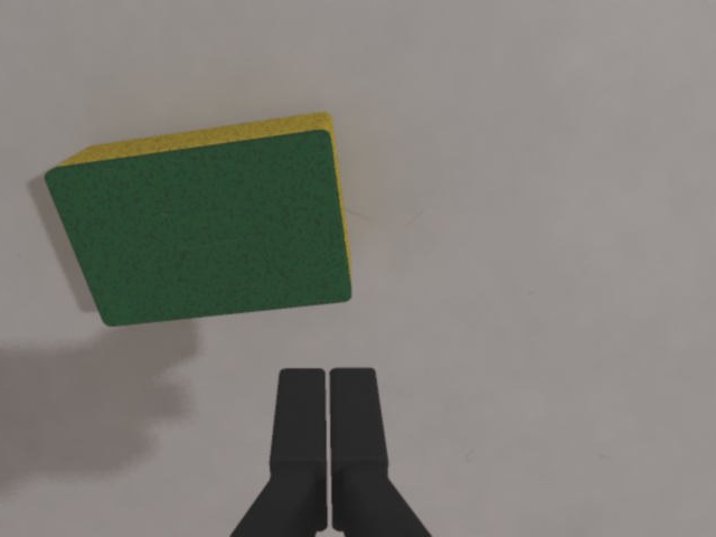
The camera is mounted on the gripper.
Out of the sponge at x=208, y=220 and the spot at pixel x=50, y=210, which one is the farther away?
the spot at pixel x=50, y=210
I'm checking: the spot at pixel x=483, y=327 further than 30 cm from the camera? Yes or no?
no
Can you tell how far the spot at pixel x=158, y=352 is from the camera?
21.8 cm
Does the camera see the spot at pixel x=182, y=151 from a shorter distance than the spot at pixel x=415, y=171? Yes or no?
yes
